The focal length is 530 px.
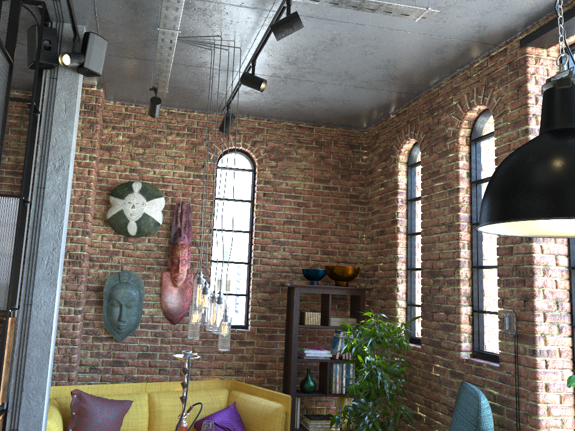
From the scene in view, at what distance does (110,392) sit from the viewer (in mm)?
4378

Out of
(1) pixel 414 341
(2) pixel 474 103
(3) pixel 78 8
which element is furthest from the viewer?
(1) pixel 414 341

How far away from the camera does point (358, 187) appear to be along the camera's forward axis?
5.59 m

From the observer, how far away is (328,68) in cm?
414

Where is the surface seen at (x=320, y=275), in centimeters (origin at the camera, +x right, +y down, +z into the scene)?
(30, 55, 496)

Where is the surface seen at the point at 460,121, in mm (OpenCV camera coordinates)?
(1271, -700, 4065)

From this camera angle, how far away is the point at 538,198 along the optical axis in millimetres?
1561

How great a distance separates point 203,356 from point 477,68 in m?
3.34

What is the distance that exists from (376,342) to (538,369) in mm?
1151

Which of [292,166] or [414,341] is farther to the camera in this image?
[292,166]

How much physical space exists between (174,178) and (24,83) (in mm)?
1591

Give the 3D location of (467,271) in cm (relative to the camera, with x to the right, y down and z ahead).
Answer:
(129, 40, 398)

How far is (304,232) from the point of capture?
17.6ft

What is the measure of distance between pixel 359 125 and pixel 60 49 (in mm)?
3130

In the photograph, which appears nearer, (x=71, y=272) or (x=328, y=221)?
(x=71, y=272)

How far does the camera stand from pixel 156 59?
3.67 m

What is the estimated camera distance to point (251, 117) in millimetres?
5339

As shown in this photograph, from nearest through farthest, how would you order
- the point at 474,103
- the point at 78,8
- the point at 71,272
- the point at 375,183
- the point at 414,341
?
the point at 78,8
the point at 474,103
the point at 71,272
the point at 414,341
the point at 375,183

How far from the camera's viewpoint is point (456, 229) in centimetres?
402

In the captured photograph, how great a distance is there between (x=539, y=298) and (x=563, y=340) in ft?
0.91

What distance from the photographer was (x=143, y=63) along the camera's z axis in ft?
13.4

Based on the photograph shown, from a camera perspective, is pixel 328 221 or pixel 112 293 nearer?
pixel 112 293

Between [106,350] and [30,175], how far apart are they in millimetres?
2037
